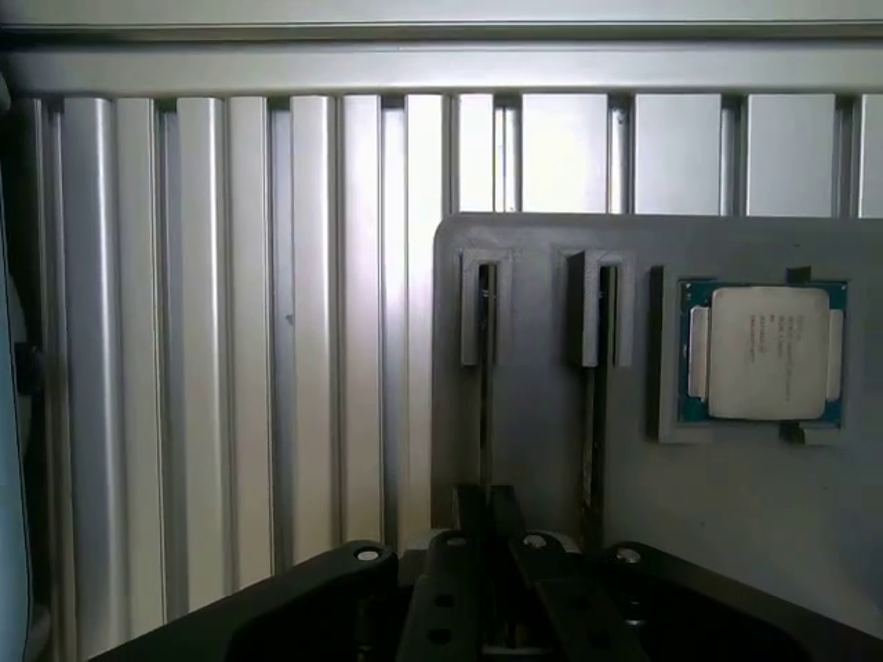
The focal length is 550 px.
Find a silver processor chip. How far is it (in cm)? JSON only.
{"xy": [767, 344], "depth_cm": 17.5}
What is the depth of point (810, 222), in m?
0.19
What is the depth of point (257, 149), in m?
0.19
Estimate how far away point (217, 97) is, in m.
0.19
